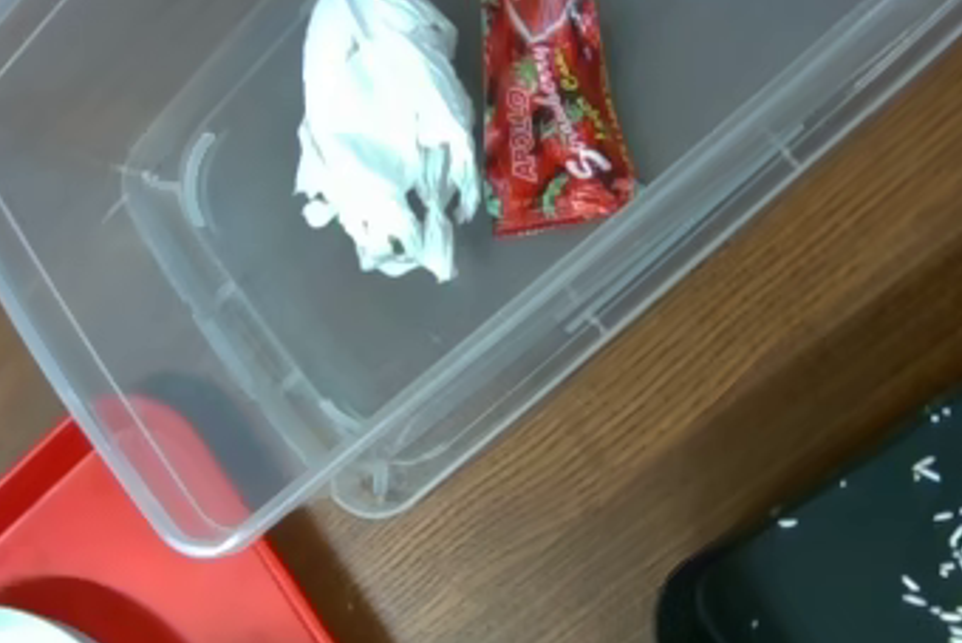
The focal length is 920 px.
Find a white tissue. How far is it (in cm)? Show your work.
Pixel: (386, 120)
Edges: (305, 118), (471, 128)
Span in the image = √((471 - 305)² + (128 - 118)²) = 166 px
True span ≈ 6.0 cm
Distance from the camera = focal length · true span / span in the image = 920 · 6.0 / 166 = 33.3 cm
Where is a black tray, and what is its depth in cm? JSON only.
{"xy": [787, 624], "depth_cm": 30.6}
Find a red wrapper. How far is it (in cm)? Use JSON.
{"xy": [555, 148], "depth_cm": 30.1}
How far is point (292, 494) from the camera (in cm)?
25.0
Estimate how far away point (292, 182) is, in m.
0.36
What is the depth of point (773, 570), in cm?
30.7
